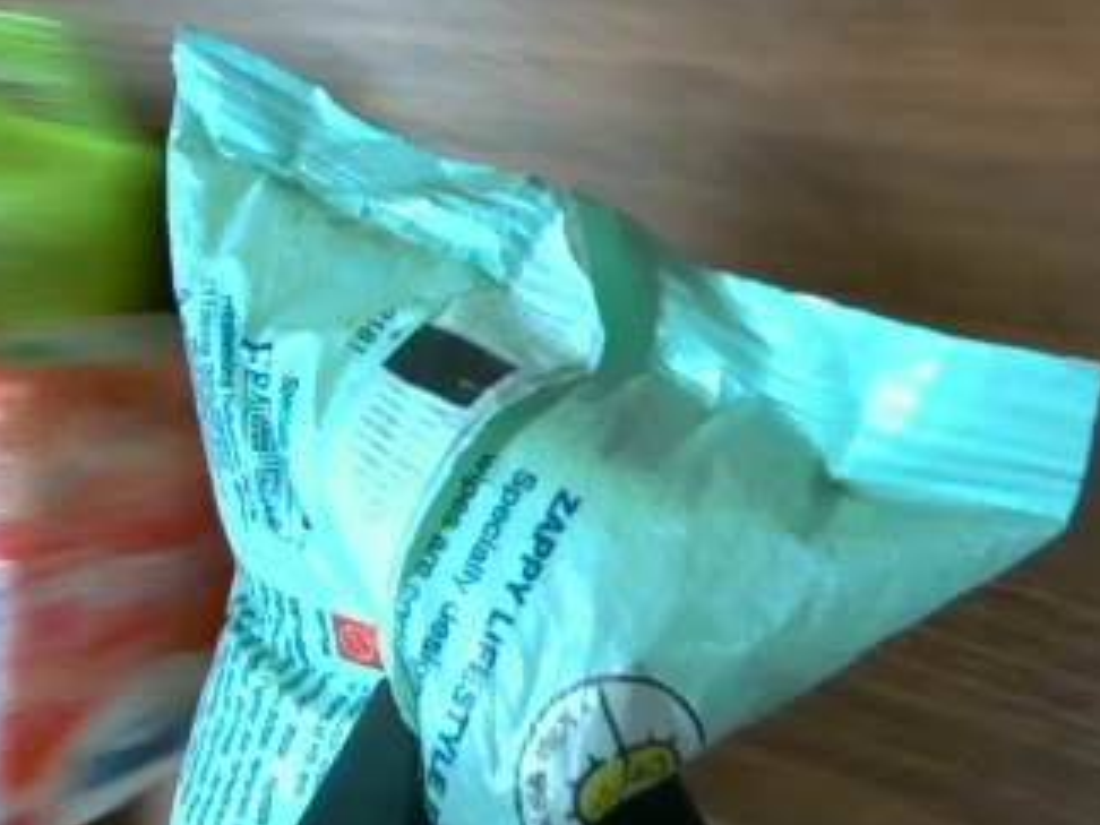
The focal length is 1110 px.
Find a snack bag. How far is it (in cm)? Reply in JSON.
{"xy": [609, 477], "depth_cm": 7.2}
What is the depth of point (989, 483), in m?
0.077
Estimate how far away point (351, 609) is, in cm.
9.1
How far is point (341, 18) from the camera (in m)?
0.168
